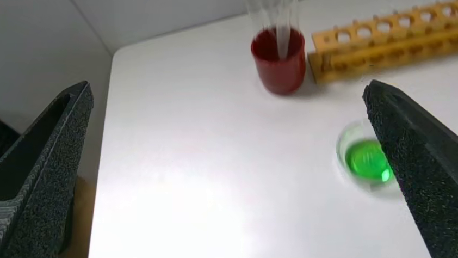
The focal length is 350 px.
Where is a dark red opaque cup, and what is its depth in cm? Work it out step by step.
Location: (280, 73)
Edges: (255, 62), (304, 60)
Size in the image = √((304 - 255)² + (62 - 60)²) = 49 px
Actual size ≈ 7.6 cm
Depth = focal length · actual size / size in the image = 350 · 7.6 / 49 = 54.3 cm
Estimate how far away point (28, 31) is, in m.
0.739
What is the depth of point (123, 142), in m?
0.632
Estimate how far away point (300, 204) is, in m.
0.483
